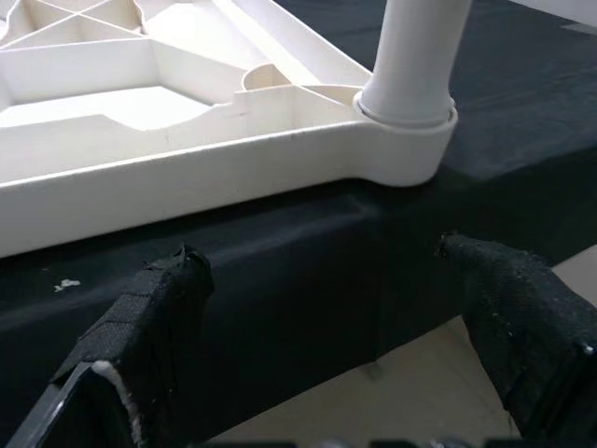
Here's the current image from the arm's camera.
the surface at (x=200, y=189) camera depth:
18.1 cm.
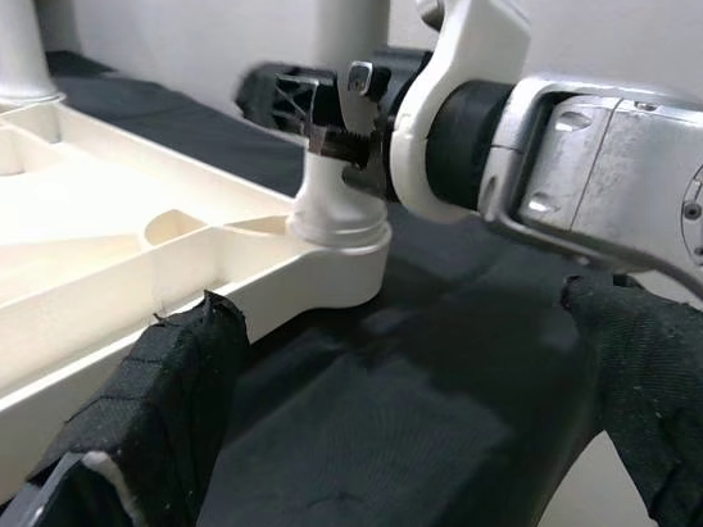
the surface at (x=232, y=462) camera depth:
21.4 cm.
